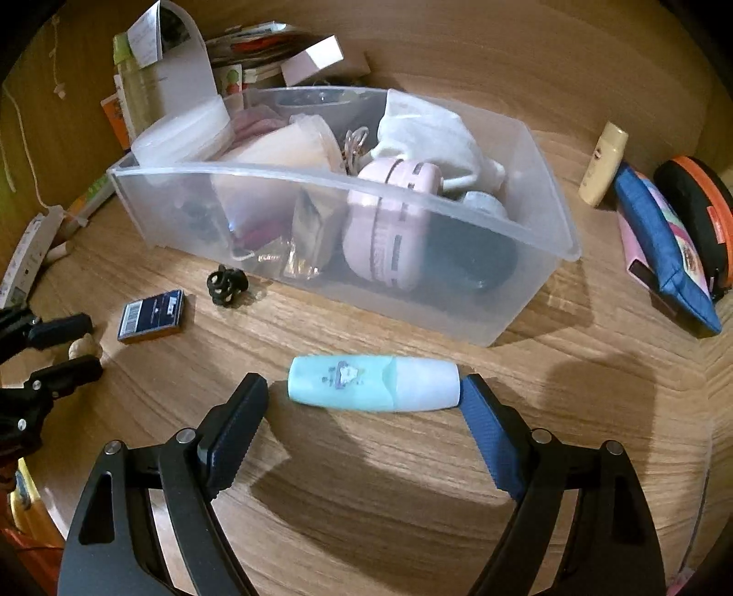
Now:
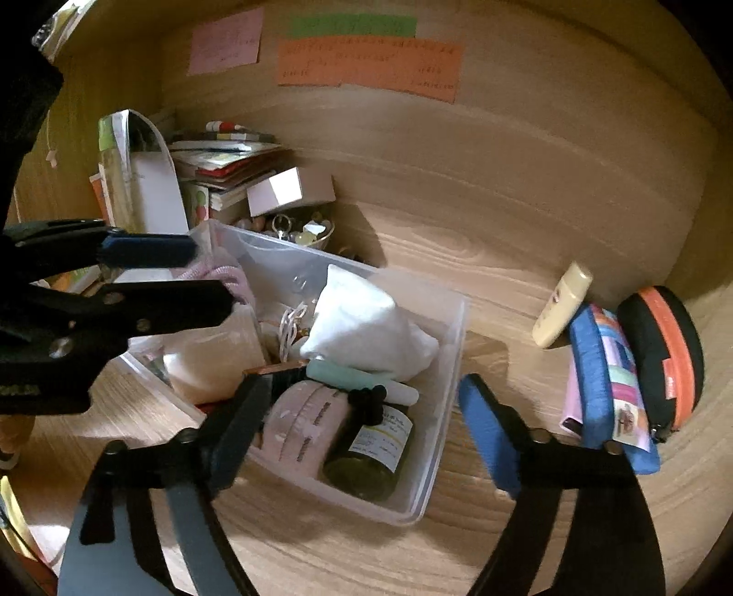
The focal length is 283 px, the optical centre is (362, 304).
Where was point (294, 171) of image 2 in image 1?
[332, 38]
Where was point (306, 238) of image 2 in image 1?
[349, 95]
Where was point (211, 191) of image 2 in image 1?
[244, 68]
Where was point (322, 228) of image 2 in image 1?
[363, 90]
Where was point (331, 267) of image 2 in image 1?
[390, 93]
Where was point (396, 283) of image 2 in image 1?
[455, 109]
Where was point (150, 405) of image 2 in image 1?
[184, 267]
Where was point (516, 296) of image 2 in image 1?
[558, 159]
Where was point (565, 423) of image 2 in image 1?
[631, 268]
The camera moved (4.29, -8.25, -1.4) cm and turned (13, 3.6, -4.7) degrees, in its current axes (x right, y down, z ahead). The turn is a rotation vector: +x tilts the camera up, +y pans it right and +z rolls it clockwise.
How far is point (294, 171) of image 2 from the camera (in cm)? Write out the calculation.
Match in image 1: (332, 38)
Lens distortion: too large to triangulate
Depth ≈ 24.3 cm
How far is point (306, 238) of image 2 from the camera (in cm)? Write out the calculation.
Match in image 1: (349, 95)
Lens distortion: too large to triangulate
Depth ≈ 27.6 cm
